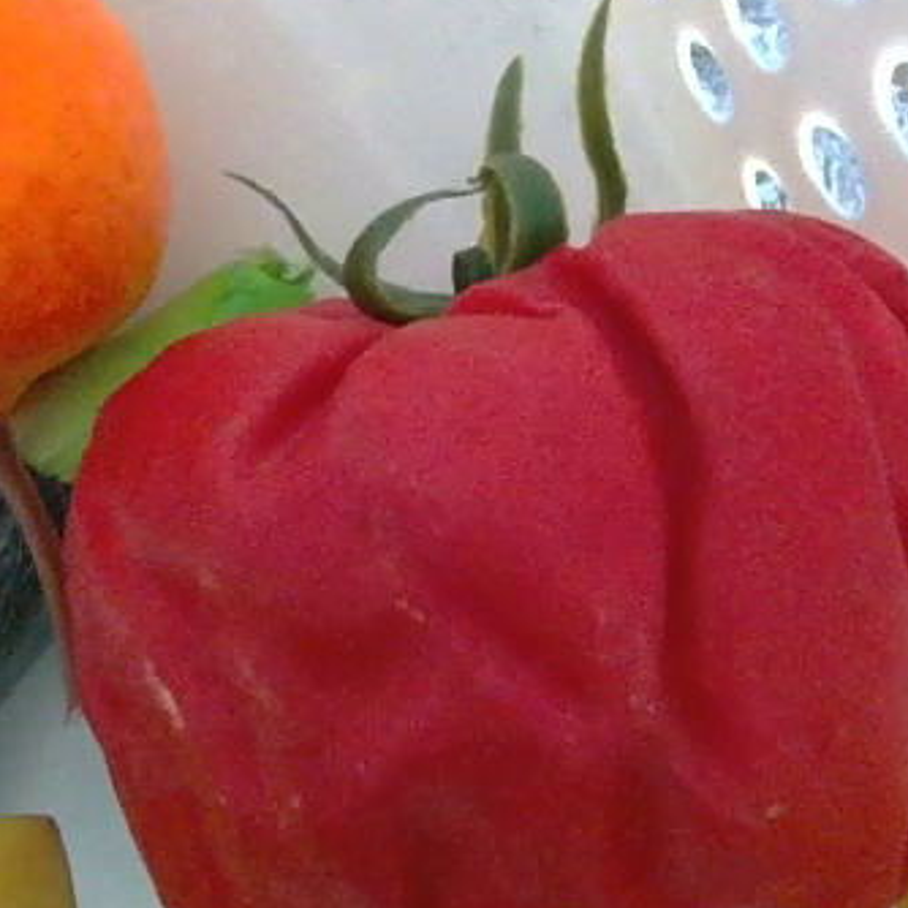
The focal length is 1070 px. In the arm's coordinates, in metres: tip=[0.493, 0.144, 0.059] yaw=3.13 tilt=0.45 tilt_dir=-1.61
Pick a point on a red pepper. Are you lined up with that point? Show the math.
Red pepper: at (528, 651)
Spot straight below the gripper: (488, 862)
Offset right in the picture: about 0.002 m
Offset up in the picture: about 0.023 m
Picture right, in the arm's axes = (cos(yaw), sin(yaw)) = (cos(3.13), sin(3.13)) = (-1.000, 0.012)
Picture up, in the arm's axes = (-sin(yaw), cos(yaw)) = (-0.012, -1.000)
Move = offset right * picture right + offset up * picture up = 0.002 * (-1.000, 0.012) + 0.023 * (-0.012, -1.000) = (-0.002, -0.023) m
Target = tip + move = (0.493, 0.144) + (-0.002, -0.023) = (0.491, 0.121) m
Length of the move = sqrt((-0.002)^2 + (-0.023)^2) = 0.023 m
Lined up (within 0.02 m)? 0.023 >= 0.02, so no
